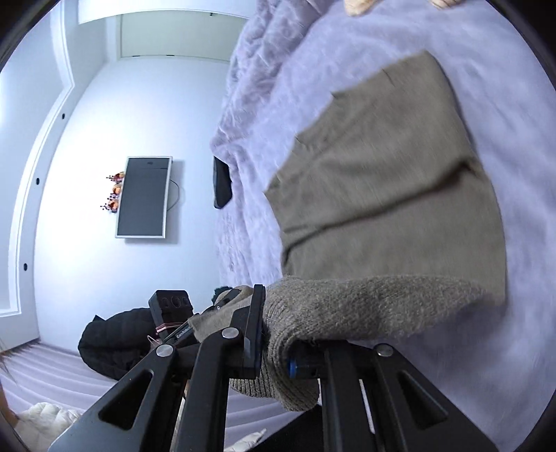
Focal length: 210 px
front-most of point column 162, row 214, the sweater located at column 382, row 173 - The sweater located at column 382, row 173
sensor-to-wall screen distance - 142.7 centimeters
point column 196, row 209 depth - 163.5 centimeters
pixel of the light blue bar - Not in view
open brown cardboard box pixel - Can't see any open brown cardboard box
